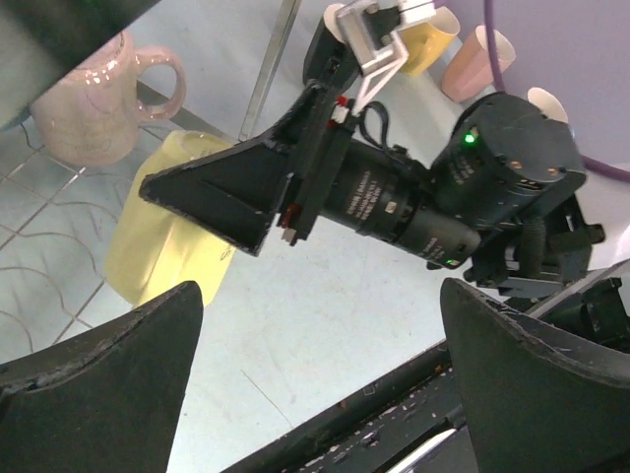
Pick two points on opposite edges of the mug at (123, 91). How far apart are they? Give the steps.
True size ≈ 14.4 cm
Endpoints: (50, 153), (171, 52)
Size in the image = √((171 − 50)² + (153 − 52)²) = 158 px
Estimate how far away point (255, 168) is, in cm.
23.7
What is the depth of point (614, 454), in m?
0.062
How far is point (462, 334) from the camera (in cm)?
12.6
